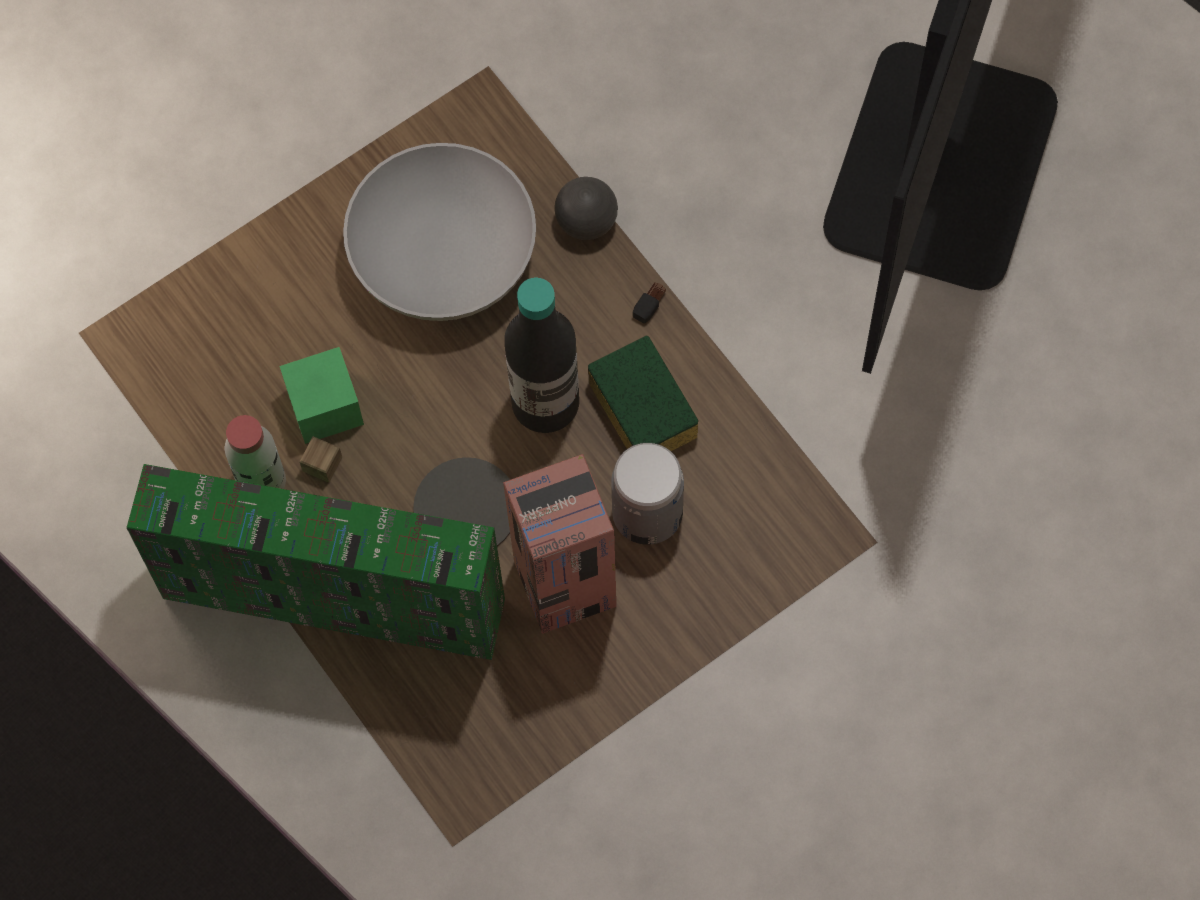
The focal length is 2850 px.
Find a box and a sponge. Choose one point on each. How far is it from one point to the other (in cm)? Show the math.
Box: pixel (319, 561), depth ≈ 226.4 cm
Sponge: pixel (642, 397), depth ≈ 246.9 cm
Gap across the image ≈ 29.3 cm
Depth gap = 246.9 − 226.4 = 20.5 cm
Total distance = √(gap across the image² + depth gap²) = √(29.3² + 20.5²) = 35.8 cm
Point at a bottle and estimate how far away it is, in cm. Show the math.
Pixel: (253, 453)
Opposite edges: (229, 462), (275, 447)
Span in pixels = √((275 − 229)² + (462 − 447)²) = 48 px
Actual span ≈ 4.0 cm
Distance from the camera = focal length × actual span ÷ span in pixels = 2850 × 4.0 ÷ 48 = 237.5 cm
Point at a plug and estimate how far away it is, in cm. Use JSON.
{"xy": [648, 303], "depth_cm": 252.7}
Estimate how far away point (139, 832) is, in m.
3.310
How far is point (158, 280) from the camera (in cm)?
256.0
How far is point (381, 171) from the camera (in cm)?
253.9
